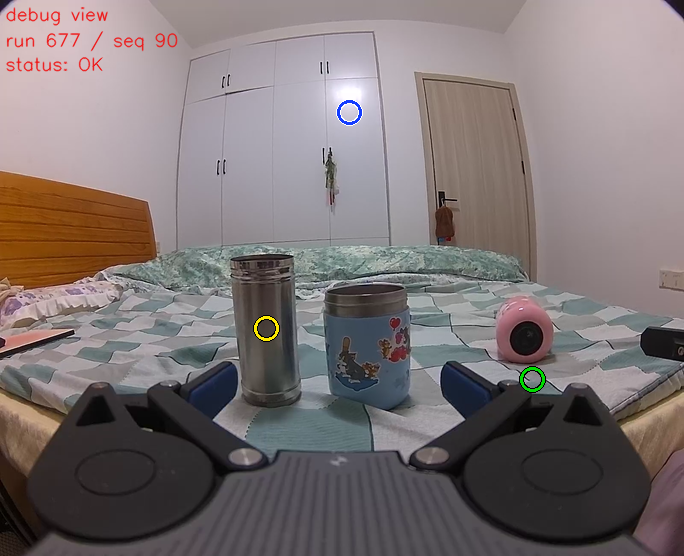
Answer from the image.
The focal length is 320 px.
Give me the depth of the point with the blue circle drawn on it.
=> approximately 2.20m
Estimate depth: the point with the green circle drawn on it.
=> approximately 0.29m
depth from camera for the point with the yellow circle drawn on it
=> approximately 0.28m
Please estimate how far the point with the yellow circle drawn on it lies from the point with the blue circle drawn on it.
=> approximately 2.36m
